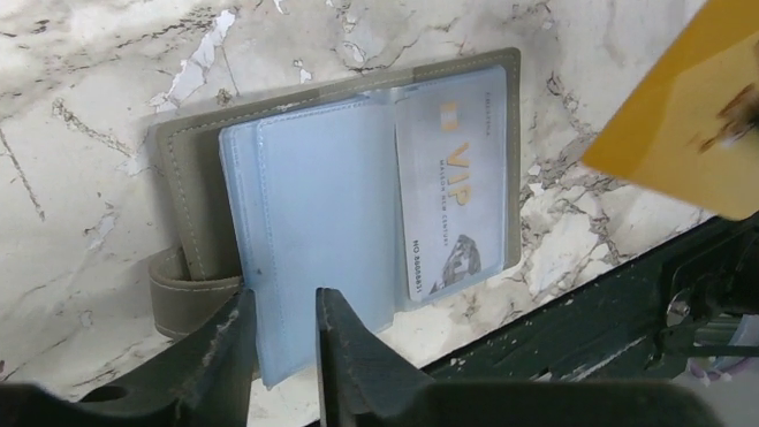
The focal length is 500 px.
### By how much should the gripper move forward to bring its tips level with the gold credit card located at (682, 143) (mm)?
25 millimeters

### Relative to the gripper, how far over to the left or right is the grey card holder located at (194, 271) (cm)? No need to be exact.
left by 3 centimeters

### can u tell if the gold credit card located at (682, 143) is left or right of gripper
right

